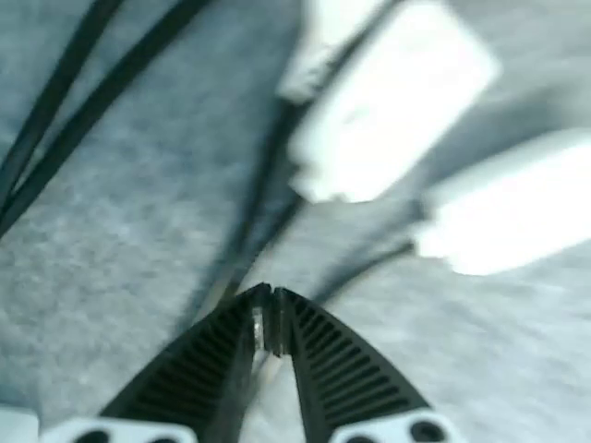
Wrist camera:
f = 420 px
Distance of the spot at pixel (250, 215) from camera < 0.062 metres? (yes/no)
No.

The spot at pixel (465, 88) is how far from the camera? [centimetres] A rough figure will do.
13 centimetres.

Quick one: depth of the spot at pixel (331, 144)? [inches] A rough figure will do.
5 inches.

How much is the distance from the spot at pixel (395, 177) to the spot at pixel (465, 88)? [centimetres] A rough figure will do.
3 centimetres.

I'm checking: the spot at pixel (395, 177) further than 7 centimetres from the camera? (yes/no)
Yes.

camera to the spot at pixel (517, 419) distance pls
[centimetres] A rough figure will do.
18 centimetres.

